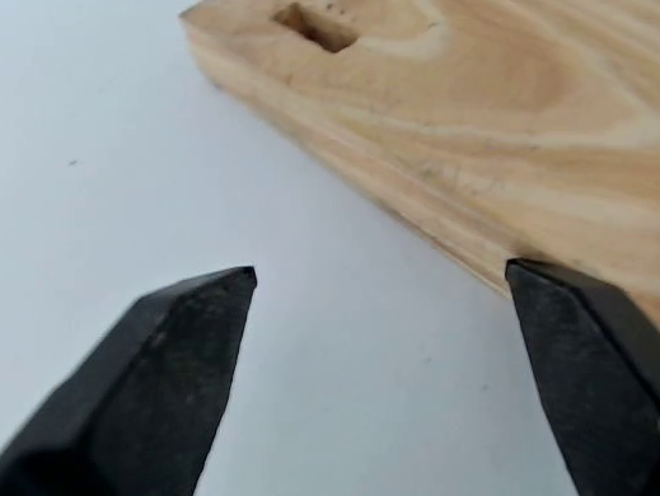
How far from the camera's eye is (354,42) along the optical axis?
0.142 m

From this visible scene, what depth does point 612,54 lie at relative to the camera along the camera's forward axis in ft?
0.407

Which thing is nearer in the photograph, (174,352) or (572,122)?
(174,352)

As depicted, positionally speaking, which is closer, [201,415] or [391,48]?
[201,415]

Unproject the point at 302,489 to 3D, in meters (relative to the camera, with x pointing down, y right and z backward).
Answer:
(0.055, -0.006, -0.087)

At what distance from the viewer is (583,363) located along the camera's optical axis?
6.1 cm

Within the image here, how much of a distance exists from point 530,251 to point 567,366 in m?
0.032

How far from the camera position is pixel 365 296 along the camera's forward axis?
4.51 inches

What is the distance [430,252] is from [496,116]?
0.044 metres

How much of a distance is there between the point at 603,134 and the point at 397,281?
2.76 inches

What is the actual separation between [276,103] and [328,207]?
0.152 ft

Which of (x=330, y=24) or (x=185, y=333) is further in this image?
(x=330, y=24)

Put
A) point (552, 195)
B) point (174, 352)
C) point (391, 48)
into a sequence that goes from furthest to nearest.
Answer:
1. point (391, 48)
2. point (552, 195)
3. point (174, 352)

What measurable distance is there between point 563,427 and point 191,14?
0.608 ft

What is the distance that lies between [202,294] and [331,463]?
51 millimetres

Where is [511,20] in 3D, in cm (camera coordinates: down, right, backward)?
(-7.9, 6.4, -13.3)

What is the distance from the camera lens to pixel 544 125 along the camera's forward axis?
106 millimetres

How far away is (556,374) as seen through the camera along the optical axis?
68mm

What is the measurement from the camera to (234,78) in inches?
6.37

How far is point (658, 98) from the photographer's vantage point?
0.107 m

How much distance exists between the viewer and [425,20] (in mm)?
137

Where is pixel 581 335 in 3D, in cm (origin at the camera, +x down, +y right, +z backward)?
(1.5, 4.2, -6.1)

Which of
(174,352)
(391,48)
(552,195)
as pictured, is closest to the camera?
(174,352)
